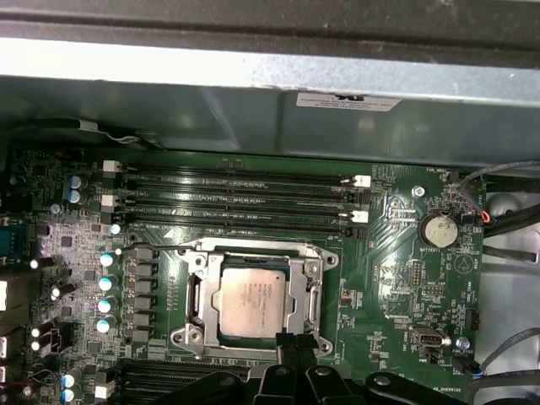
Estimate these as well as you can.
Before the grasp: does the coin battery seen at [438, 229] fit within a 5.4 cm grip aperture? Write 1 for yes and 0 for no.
1

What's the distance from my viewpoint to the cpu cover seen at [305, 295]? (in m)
0.204

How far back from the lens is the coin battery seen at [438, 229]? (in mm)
204

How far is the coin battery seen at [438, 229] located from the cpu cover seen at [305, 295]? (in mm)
91

